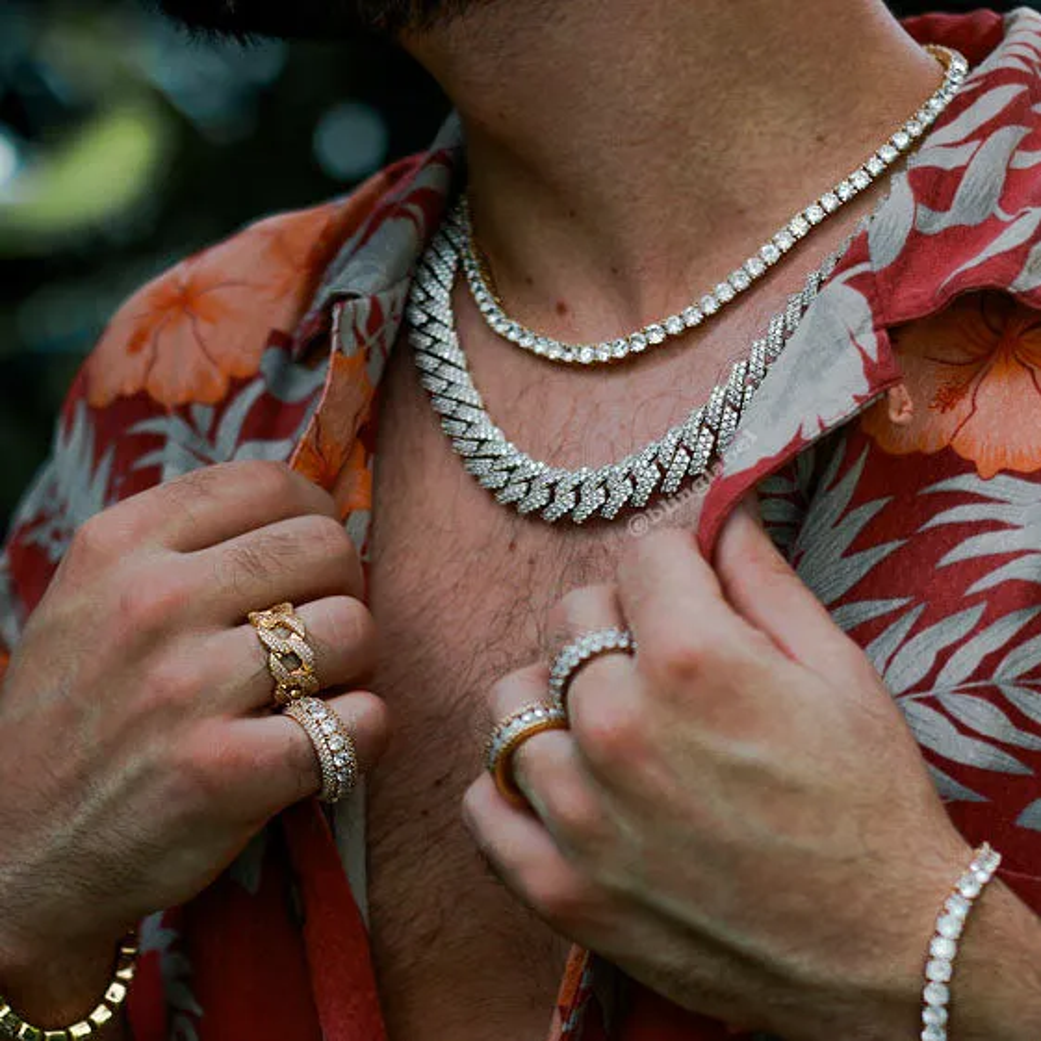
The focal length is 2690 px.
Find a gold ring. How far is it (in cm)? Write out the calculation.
Position in the image: (514, 739)
Endpoints: (496, 785), (544, 704)
Span in pixels = √((544 − 496)² + (785 − 704)²) = 94 px
True span ≈ 2.3 cm
Depth = focal length × true span ÷ span in pixels = 2690 × 2.3 ÷ 94 = 65.8 cm
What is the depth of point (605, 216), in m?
0.79
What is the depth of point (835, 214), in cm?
74.7
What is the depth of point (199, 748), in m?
0.69
